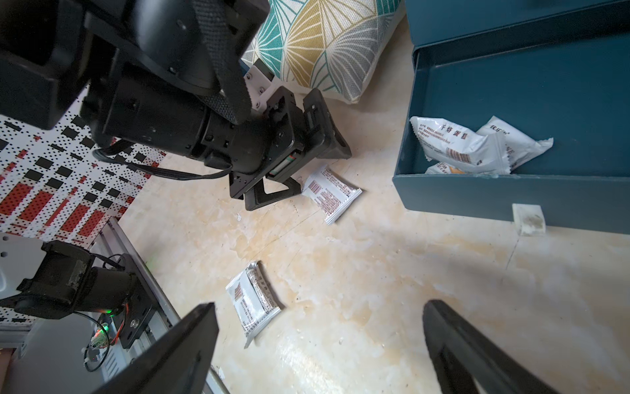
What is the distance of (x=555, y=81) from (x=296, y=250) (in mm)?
321

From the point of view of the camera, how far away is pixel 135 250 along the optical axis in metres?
0.47

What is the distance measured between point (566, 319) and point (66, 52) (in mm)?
336

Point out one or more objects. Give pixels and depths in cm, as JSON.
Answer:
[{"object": "pulled-out bottom drawer", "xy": [548, 83], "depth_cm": 22.0}]

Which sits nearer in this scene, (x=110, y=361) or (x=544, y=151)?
(x=544, y=151)

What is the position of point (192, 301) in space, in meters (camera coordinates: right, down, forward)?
(-0.180, 0.143, 0.331)

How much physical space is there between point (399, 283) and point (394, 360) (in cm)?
5.9

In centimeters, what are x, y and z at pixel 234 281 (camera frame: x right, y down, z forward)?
(-10.6, 10.3, 29.5)

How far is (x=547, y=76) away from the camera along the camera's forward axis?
0.22 meters

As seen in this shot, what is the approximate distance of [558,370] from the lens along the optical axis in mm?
147

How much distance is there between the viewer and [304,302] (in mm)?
250

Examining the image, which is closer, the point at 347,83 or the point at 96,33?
the point at 96,33

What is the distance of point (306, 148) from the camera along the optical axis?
0.20 meters

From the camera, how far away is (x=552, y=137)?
20.1 cm

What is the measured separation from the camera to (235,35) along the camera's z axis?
0.407ft

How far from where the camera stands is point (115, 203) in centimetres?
61.3

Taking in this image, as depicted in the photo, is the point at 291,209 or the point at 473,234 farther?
the point at 291,209

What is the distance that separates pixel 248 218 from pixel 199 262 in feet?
0.35
